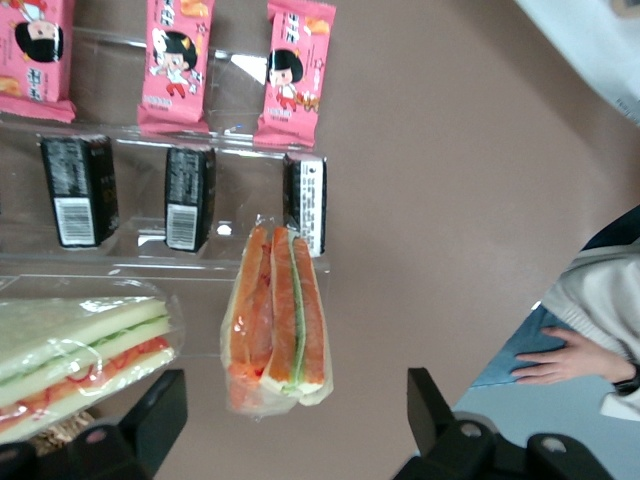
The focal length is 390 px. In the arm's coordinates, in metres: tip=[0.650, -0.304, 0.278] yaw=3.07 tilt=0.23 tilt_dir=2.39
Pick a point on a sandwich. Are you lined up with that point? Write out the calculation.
Sandwich: at (279, 315)
Spot straight below the gripper: (286, 306)
Gap right in the picture ≈ -0.004 m
Gap up in the picture ≈ -0.003 m
Picture right, in the arm's axes = (cos(yaw), sin(yaw)) = (cos(3.07), sin(3.07)) = (-0.997, 0.072)
Picture up, in the arm's axes = (-sin(yaw), cos(yaw)) = (-0.072, -0.997)
Move = gap right × picture right + gap up × picture up = -0.004 × (-0.997, 0.072) + (-0.003) × (-0.072, -0.997) = (0.004, 0.003) m
Goal = tip + move = (0.650, -0.304) + (0.004, 0.003) = (0.654, -0.301) m
Length of the move = √(0.004² + 0.003²) = 0.005 m
Lined up (within 0.02 m)? 0.005 < 0.02, so yes
